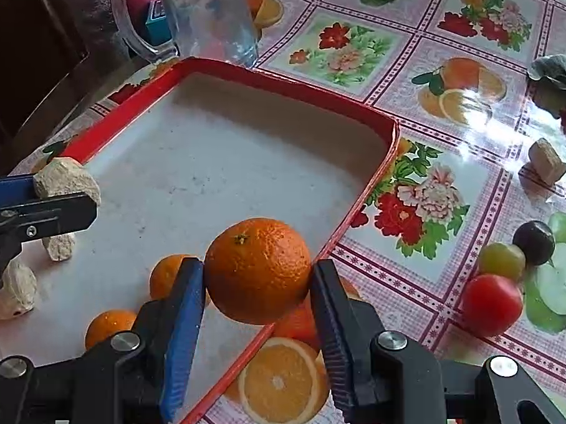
Q1. Were this image turned on its side clockwise, would the beige chunk at <18, 293> be shown above or below the orange at <257, 268>?
A1. above

Q2. Measuring horizontal pixel position from the image's left edge, is the orange at <257, 268> farther from that edge than the red tomato at <492, 299>?
A2. no

Q3. Would the red tomato at <492, 299> survive a crop that discards the left half of the image?
A3. yes

